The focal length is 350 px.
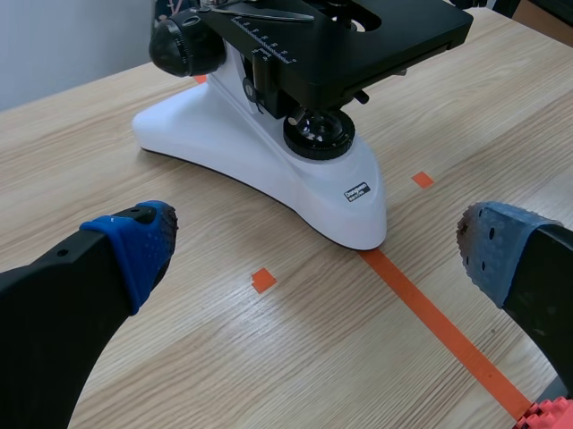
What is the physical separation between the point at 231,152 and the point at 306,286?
0.488ft

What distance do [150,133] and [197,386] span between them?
0.260 m

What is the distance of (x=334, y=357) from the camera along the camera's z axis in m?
0.287

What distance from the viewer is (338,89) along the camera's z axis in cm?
21.2

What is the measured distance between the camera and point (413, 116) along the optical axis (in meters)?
0.467

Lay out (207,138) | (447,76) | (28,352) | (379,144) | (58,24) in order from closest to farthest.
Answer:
(28,352) → (207,138) → (379,144) → (447,76) → (58,24)

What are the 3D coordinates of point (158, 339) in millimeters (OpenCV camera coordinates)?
(-110, 99, 292)

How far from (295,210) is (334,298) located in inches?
3.55

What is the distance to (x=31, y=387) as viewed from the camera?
2.51 inches

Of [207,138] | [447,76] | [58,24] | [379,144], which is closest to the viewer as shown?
[207,138]

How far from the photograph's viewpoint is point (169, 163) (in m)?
0.407

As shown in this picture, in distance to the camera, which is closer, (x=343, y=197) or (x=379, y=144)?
(x=343, y=197)

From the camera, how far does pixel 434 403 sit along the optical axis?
10.60 inches

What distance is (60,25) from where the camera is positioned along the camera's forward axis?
112.4cm

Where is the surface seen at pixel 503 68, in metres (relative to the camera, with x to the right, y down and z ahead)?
(0.333, -0.238, 0.542)

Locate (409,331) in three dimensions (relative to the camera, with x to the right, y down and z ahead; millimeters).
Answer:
(103, 95, 301)

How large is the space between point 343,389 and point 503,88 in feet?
1.594

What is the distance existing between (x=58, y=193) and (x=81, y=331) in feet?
1.209

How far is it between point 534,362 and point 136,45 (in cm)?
155.9

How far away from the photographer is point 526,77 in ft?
1.735

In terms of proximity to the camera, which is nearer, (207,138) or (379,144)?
(207,138)

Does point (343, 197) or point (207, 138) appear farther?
point (207, 138)

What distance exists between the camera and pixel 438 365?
285mm
